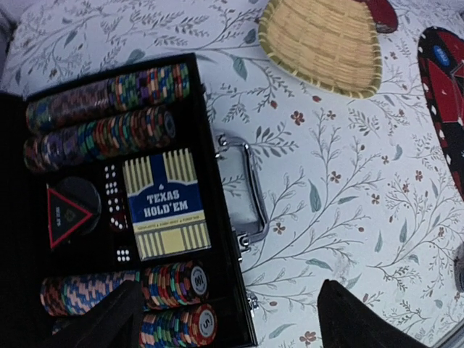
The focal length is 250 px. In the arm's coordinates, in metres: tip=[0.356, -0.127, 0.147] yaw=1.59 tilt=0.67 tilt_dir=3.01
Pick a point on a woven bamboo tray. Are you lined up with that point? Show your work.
Woven bamboo tray: at (321, 40)
Spot straight below the gripper: (215, 257)
Error right in the image ≈ 0.139 m
Error up in the image ≈ 0.265 m
Image right, in the arm's axes = (cos(yaw), sin(yaw)) = (cos(1.59), sin(1.59)) = (-0.019, 1.000)
Image up, in the arm's axes = (-sin(yaw), cos(yaw)) = (-1.000, -0.019)
Move = error right × image right + error up × image up = 0.139 × (-0.019, 1.000) + 0.265 × (-1.000, -0.019) = (-0.268, 0.134) m
New position = tip + move = (0.356, -0.127) + (-0.268, 0.134) = (0.088, 0.007) m
Distance to move = √((-0.268)² + 0.134²) = 0.300 m
Lined up (within 0.02 m)? 0.300 ≥ 0.02, so no
